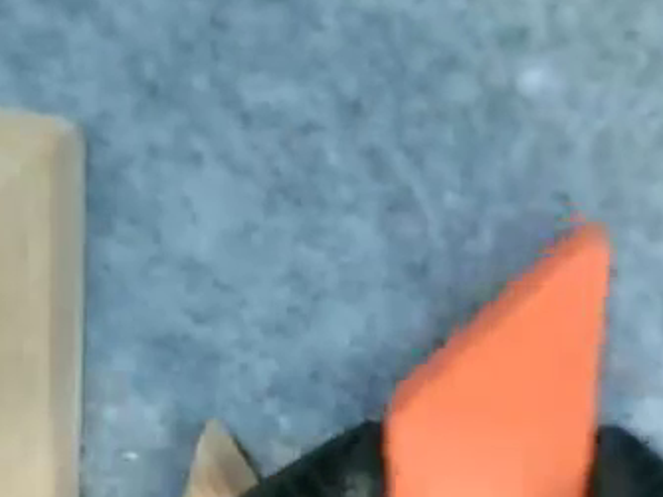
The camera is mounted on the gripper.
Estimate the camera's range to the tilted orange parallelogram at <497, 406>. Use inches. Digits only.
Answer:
4.0
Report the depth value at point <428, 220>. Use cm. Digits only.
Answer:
10.5
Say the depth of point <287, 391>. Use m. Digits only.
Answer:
0.117
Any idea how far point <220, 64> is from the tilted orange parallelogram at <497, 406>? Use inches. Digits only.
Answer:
2.0
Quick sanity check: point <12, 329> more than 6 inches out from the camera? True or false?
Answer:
false
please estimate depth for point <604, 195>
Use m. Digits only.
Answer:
0.100
